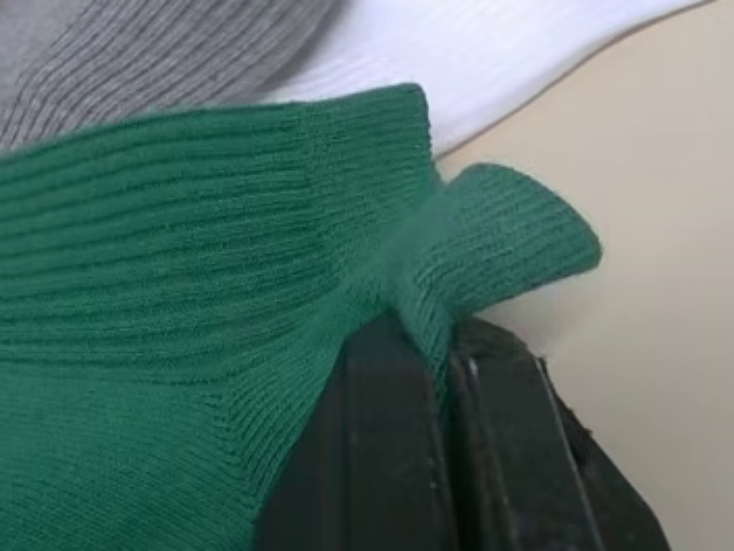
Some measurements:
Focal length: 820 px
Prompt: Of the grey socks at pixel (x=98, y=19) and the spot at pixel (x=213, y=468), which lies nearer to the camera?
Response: the spot at pixel (x=213, y=468)

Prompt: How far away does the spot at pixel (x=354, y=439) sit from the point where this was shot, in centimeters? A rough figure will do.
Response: 7 centimeters

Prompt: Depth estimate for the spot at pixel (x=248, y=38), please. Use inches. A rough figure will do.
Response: 6 inches

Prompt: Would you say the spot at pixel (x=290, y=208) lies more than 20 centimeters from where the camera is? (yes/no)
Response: no

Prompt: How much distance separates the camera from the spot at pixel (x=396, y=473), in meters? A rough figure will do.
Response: 0.06 meters

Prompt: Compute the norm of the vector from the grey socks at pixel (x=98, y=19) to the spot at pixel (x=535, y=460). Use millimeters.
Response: 122 millimeters

